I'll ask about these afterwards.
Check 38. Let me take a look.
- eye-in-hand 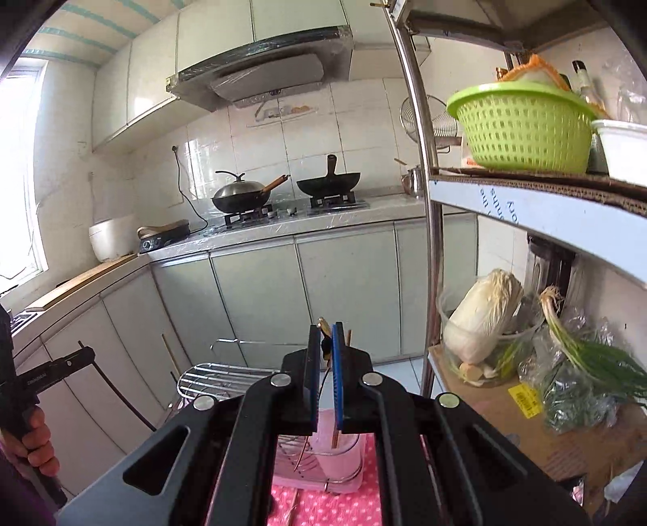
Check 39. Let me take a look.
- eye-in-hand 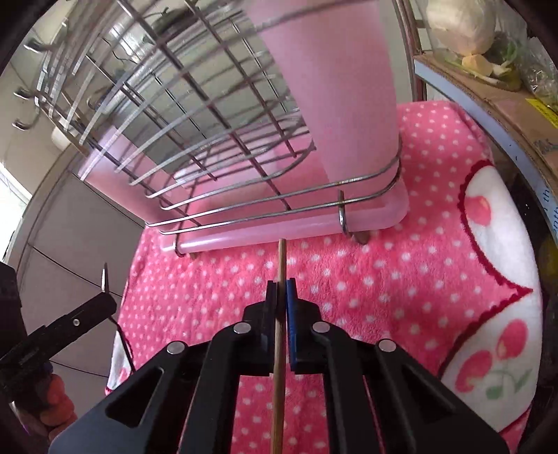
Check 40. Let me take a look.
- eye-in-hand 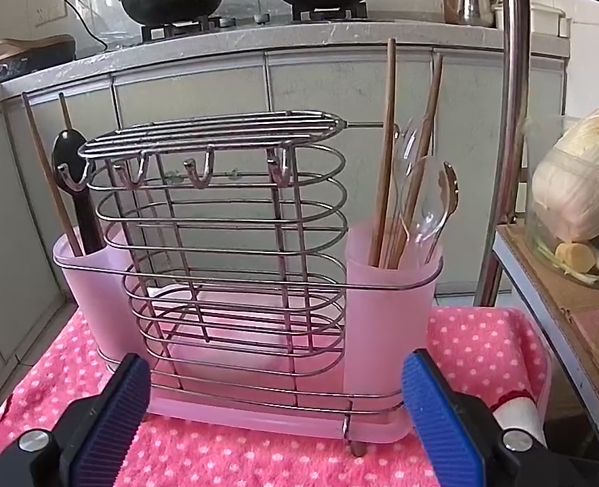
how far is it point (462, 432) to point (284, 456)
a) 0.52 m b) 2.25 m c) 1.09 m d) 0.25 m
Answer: d
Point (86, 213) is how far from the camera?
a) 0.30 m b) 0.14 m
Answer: a
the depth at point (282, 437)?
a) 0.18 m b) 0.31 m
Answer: b
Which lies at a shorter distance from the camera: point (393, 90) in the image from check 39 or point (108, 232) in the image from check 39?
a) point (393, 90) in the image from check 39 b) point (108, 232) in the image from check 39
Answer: a
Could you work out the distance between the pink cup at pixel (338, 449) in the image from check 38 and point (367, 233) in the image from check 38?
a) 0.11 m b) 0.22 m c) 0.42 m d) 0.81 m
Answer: d
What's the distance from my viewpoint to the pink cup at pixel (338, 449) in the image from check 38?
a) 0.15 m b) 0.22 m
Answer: b
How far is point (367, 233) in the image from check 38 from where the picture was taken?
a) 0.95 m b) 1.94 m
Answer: a
